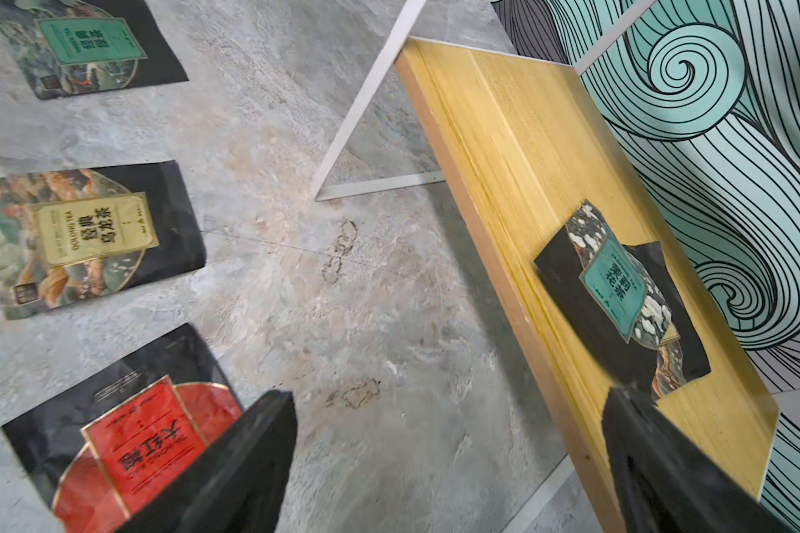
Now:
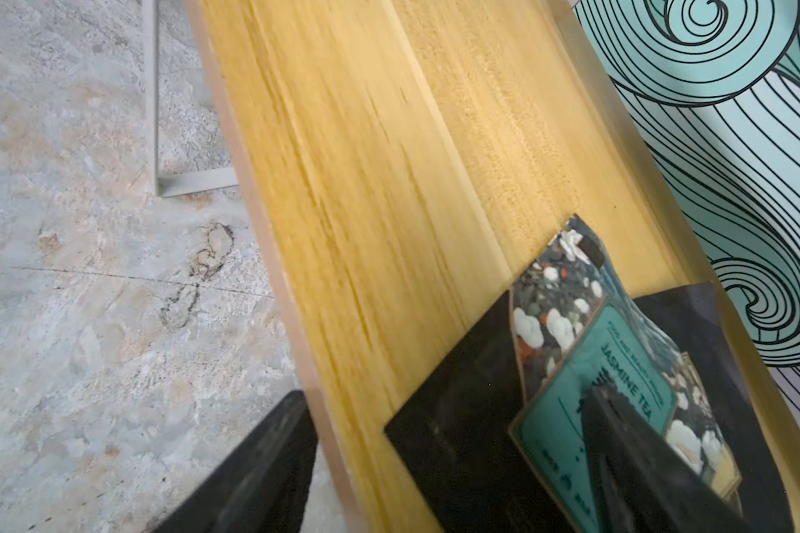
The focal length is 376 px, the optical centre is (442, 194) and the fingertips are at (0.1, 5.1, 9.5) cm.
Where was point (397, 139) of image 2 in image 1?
[502, 154]
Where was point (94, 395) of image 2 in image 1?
[294, 317]
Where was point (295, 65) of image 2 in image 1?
[459, 119]
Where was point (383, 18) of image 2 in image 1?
[486, 94]
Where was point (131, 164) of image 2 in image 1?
[296, 179]
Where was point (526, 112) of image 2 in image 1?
[558, 142]
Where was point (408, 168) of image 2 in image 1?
[508, 167]
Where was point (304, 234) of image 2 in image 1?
[477, 190]
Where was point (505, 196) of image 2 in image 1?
[552, 184]
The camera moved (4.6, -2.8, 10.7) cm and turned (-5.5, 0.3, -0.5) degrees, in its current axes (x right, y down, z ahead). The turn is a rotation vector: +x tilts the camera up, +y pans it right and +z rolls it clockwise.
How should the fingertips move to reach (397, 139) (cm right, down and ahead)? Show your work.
In image 1: (502, 154)
Lens distortion: small
Without the rotation = (502, 154) rotated by (5.5, -0.3, 0.5) degrees = (501, 118)
Shift in x = 501 - 397 = 104 px
Pixels from centre = 501 - 442 = 59 px
Depth = (focal length * move right - pixels from centre * move ahead) / shift = (376 * 4.6 - 59 * 10.7) / 104 = (1729.6 - 631.3) / 104 = 1098.3 / 104 = 10.6 cm
Right of the camera = (x - centre x) * depth / focal length = (397 - 442) * 10.6 / 376 = -1.3 cm
Down from the camera = (y - centre y) * depth / focal length = (139 - 194) * 10.6 / 376 = -1.6 cm
Offset = (right, down, depth) - fingertips = (-1.3, -1.6, 10.6) - (0.1, 5.1, 9.5) = (-1.4, -6.7, 1.1) cm
Would closing now pinch that exact spot? no
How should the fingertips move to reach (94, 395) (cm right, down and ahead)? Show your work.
In image 1: (294, 317)
Lens distortion: small
Without the rotation = (294, 317) rotated by (5.5, -0.3, 0.5) degrees = (295, 277)
Shift in x = 295 - 94 = 201 px
Pixels from centre = 295 - 442 = -147 px
Depth = (focal length * move right - pixels from centre * move ahead) / shift = (376 * 4.6 - (-147) * 10.7) / 201 = (1729.6 - (-1572.9)) / 201 = 3302.5 / 201 = 16.4 cm
Right of the camera ≈ -15.3 cm
Down from the camera ≈ 8.2 cm
Offset = (right, down, depth) - fingertips = (-15.3, 8.2, 16.4) - (0.1, 5.1, 9.5) = (-15.4, 3.1, 6.9) cm
Would closing now pinch that exact spot? no
